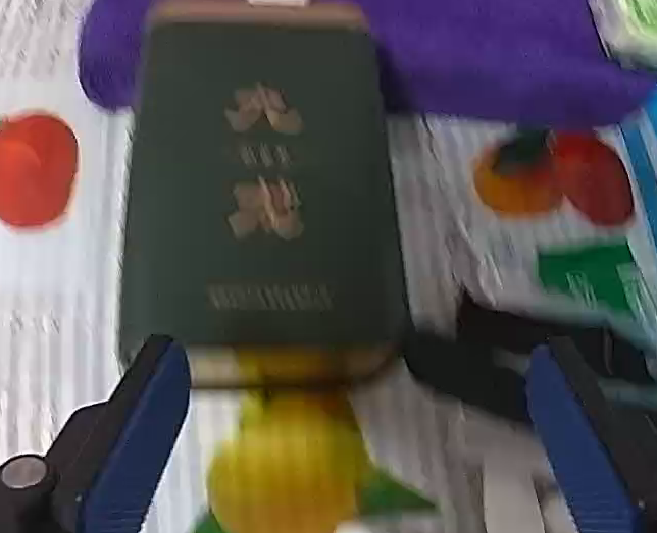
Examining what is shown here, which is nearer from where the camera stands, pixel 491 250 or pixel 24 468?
pixel 24 468

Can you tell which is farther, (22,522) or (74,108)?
(74,108)

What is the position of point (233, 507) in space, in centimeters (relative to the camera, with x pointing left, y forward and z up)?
(3.2, 19.6, -8.0)

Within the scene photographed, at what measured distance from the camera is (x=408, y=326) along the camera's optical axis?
167 millimetres

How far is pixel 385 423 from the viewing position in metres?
0.215

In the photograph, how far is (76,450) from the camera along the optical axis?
83 millimetres

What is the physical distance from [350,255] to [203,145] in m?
0.052

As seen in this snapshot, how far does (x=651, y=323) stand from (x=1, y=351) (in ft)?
0.839

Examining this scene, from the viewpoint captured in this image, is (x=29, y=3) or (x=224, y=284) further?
(x=29, y=3)

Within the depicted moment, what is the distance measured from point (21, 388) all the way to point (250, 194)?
110 mm

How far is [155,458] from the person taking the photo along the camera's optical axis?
0.324ft

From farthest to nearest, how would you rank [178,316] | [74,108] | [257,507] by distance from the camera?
[74,108], [257,507], [178,316]

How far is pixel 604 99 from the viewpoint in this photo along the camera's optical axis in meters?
0.257

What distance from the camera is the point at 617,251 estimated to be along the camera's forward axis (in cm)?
25.8

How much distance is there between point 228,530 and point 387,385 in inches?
2.97

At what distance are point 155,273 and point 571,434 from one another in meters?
0.109

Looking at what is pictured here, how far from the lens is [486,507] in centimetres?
20.8

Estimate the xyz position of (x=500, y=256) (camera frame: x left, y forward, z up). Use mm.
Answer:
(-69, 247, 3)

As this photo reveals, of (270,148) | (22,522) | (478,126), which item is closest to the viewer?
(22,522)

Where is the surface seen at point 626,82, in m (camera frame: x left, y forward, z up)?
(-0.134, 0.250, 0.080)

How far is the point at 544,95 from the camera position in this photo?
0.252 m

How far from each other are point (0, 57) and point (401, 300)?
20.8 centimetres

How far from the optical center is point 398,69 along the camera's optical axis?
0.768 feet
